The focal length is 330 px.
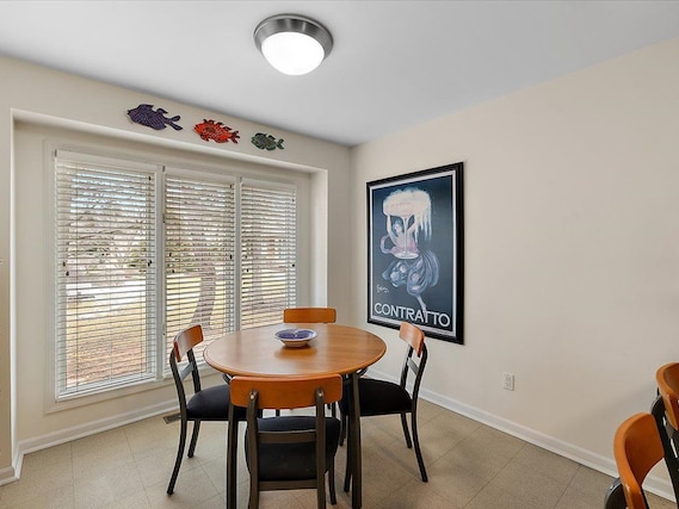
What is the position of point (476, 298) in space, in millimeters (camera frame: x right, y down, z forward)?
(1118, 360, 2733)

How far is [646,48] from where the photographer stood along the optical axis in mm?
1930

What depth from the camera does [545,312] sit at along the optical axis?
2.35m

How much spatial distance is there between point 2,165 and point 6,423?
1.51 m

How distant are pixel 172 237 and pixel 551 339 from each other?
10.0ft

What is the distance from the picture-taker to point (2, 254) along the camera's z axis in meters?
1.94

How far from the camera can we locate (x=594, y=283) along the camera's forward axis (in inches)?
83.8

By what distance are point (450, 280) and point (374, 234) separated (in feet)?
3.21

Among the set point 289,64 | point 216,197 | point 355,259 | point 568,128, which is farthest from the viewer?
point 355,259

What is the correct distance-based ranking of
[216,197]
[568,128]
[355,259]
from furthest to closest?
[355,259] → [216,197] → [568,128]

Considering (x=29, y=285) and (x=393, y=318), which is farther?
(x=393, y=318)

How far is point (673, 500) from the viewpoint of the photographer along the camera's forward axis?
5.96 ft

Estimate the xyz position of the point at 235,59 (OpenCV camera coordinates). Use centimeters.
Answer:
(-64, -120, 205)

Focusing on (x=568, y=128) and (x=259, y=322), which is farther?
(x=259, y=322)

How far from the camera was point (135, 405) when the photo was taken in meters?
2.68

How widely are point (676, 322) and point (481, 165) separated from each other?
60.9 inches

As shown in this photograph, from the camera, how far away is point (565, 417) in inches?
88.4

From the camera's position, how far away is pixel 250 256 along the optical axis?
11.1 feet

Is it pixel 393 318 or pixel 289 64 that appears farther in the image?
pixel 393 318

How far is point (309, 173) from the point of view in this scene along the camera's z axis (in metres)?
3.83

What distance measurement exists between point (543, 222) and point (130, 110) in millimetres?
3065

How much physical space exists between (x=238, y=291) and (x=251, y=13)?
7.62 ft

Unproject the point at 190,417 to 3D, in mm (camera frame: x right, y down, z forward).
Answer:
(-835, 914, 1860)
